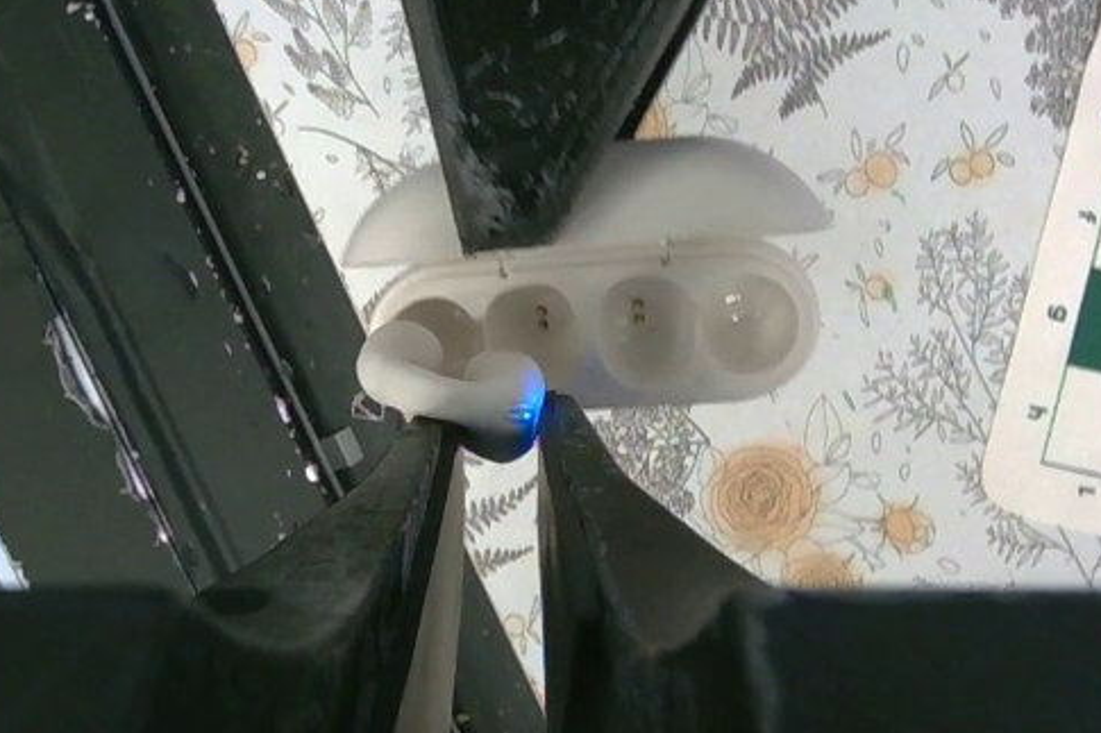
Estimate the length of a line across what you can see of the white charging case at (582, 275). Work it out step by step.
Physical span ≈ 5.9 cm
Edges: (388, 286), (798, 264)
Apparent span = √((798 - 388)² + (286 - 264)²) = 411 px
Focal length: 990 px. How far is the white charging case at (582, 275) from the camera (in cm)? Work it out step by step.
Distance = focal length × physical span / apparent span = 990 × 5.9 / 411 = 14.2 cm
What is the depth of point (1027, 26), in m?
0.353
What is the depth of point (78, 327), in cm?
36.5
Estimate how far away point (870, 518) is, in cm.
36.5
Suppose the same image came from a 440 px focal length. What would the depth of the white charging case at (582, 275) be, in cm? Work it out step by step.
Distance = focal length × physical span / apparent span = 440 × 5.9 / 411 = 6.3 cm
